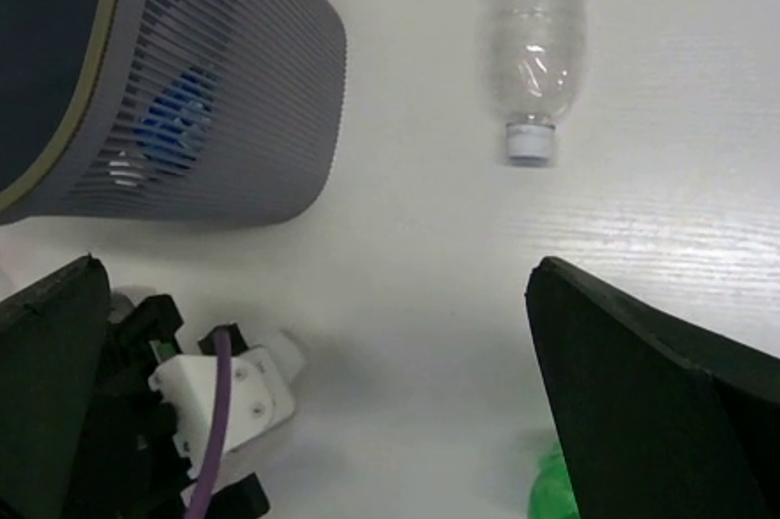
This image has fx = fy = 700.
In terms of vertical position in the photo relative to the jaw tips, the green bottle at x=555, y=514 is further down.
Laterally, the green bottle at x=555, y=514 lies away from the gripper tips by 11 centimetres to the right.
